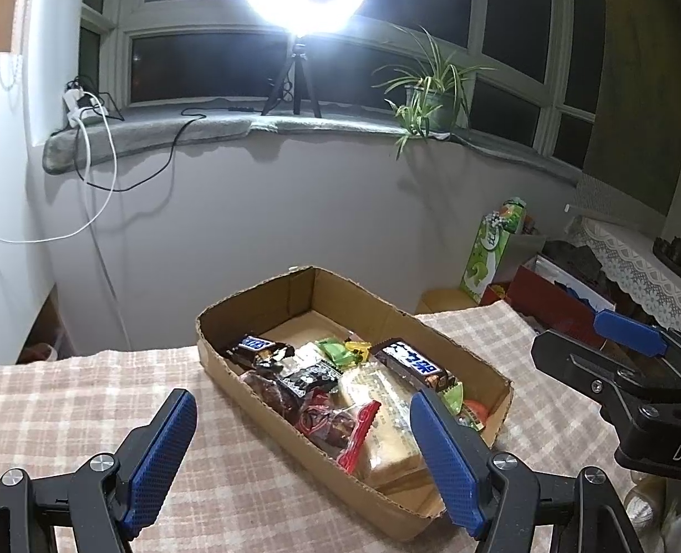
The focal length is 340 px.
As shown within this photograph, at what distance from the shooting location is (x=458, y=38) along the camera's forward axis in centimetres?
133.0

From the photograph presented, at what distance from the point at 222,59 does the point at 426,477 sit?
4.751 feet

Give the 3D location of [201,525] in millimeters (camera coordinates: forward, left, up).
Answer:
(179, 95, -177)

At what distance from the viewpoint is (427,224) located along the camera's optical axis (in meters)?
0.857

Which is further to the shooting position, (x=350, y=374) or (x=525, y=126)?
(x=525, y=126)

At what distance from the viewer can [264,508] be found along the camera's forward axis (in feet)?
0.667

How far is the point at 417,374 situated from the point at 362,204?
55.4 cm

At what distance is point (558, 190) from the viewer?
973mm

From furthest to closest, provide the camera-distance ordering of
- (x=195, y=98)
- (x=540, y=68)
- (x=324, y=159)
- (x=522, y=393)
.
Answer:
1. (x=540, y=68)
2. (x=195, y=98)
3. (x=324, y=159)
4. (x=522, y=393)

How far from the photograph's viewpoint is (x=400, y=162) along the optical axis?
73.9 centimetres

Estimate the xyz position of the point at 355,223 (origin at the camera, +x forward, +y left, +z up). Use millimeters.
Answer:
(780, -36, 123)

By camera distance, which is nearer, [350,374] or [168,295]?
[350,374]

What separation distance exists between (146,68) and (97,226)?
0.882 metres

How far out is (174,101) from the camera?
3.658 feet

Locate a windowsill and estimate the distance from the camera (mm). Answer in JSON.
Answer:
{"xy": [199, 128], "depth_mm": 552}

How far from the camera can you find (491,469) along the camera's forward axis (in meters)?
0.070

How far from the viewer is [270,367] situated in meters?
0.278

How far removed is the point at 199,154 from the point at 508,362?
61.7cm

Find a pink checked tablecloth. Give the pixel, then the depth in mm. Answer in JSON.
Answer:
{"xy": [33, 405], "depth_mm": 211}
